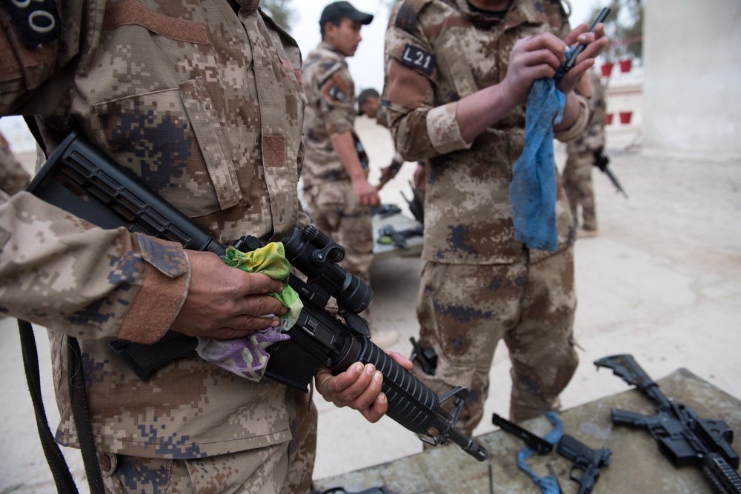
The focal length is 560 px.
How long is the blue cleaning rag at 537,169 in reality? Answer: Around 0.43 m
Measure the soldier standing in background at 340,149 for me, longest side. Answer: Around 1.68 m
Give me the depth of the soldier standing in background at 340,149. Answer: Around 2.65 m
